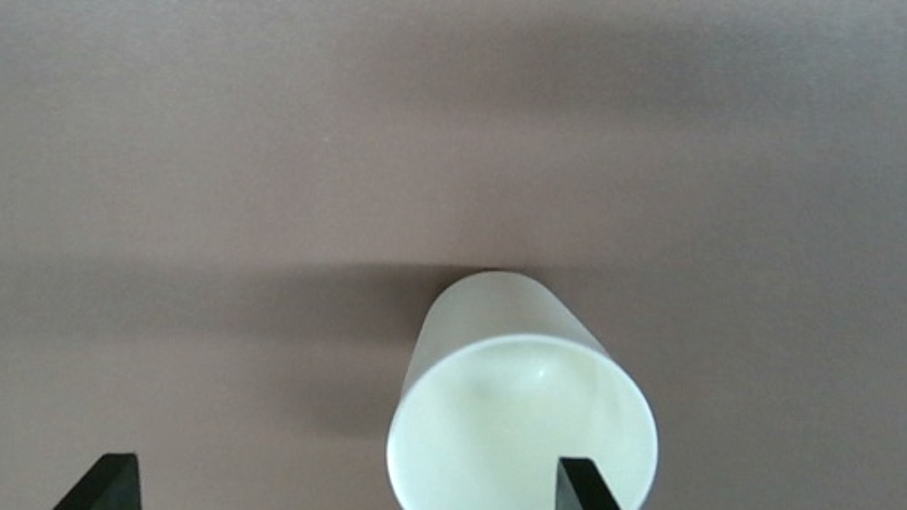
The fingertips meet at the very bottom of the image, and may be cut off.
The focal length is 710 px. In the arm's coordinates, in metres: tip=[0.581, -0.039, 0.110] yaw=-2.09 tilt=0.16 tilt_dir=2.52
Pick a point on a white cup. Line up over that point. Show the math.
White cup: pixel (514, 388)
Spot straight below the gripper: (370, 311)
Gap right in the picture ≈ 0.056 m
Gap up in the picture ≈ -0.032 m
Picture right, in the arm's axes = (cos(yaw), sin(yaw)) = (cos(-2.09), sin(-2.09)) = (-0.496, -0.868)
Picture up, in the arm's axes = (-sin(yaw), cos(yaw)) = (0.868, -0.496)
Move = gap right · picture right + gap up · picture up = 0.056 · (-0.496, -0.868) + (-0.032) · (0.868, -0.496) = (-0.056, -0.033) m
New position = tip + move = (0.581, -0.039) + (-0.056, -0.033) = (0.525, -0.072) m
Length of the move = √((-0.056)² + (-0.033)²) = 0.065 m
Lined up to begin with (within 0.02 m)? 0.065 ≥ 0.02, so no
